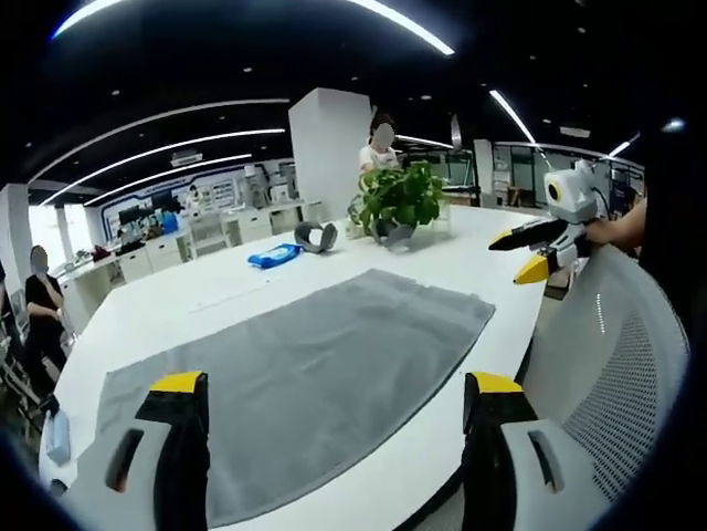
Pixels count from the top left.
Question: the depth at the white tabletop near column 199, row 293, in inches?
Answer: About 23.0 in

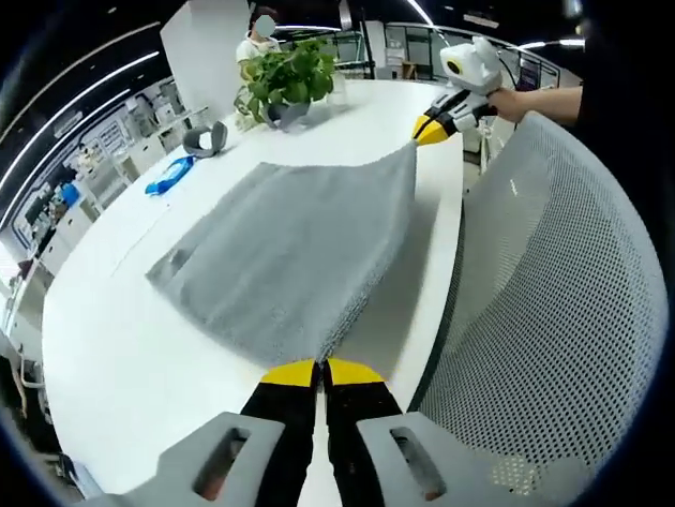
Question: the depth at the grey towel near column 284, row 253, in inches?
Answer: About 10.9 in

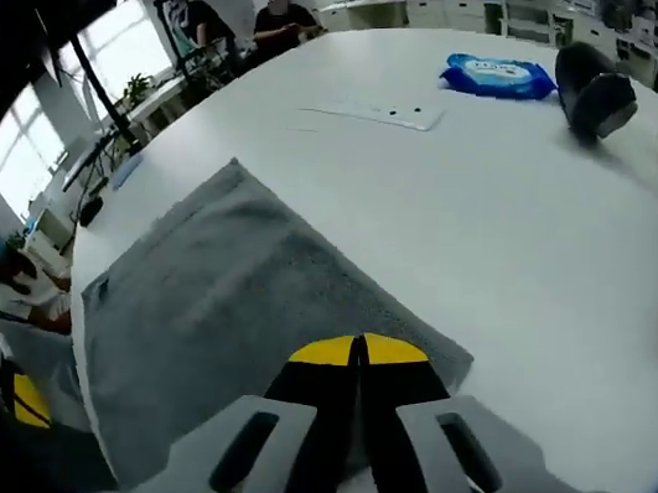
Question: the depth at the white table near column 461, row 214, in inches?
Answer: About 7.6 in

